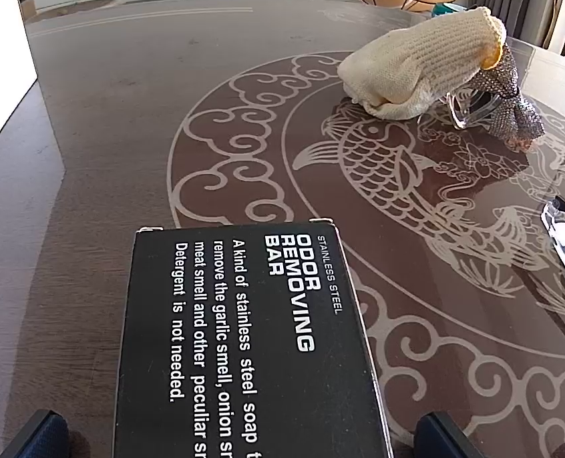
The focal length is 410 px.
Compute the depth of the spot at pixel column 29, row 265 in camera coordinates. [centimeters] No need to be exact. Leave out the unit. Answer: 14
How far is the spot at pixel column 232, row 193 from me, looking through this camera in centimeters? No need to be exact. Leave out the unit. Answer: 18
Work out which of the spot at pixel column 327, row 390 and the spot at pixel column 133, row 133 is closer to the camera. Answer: spot at pixel column 327, row 390
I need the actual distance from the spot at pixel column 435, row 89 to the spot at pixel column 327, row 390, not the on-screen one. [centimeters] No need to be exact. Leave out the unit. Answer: 19
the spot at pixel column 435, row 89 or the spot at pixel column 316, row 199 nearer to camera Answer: spot at pixel column 316, row 199
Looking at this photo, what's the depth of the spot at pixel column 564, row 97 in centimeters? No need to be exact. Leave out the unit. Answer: 36
